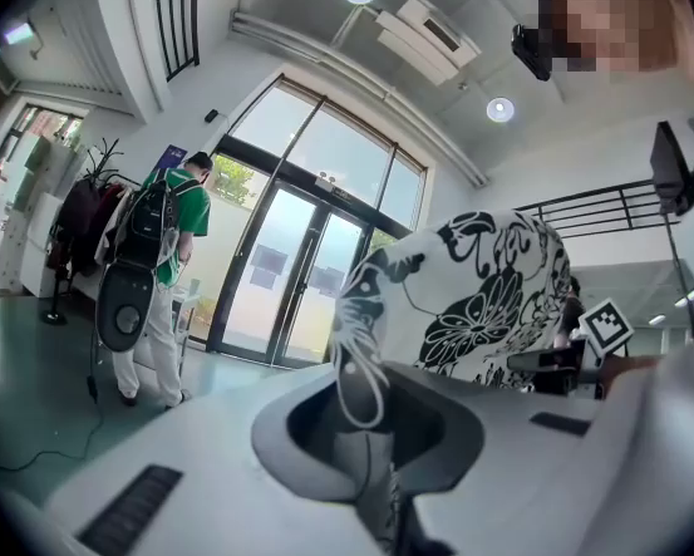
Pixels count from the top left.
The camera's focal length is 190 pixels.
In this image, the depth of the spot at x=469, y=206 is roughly 3.6m.
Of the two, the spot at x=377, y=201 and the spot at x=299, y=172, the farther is the spot at x=377, y=201.
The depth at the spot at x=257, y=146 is 2.1m.
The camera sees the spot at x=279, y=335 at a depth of 2.3m.
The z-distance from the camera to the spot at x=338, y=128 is 2.6m.
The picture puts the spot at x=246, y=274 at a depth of 2.2m.
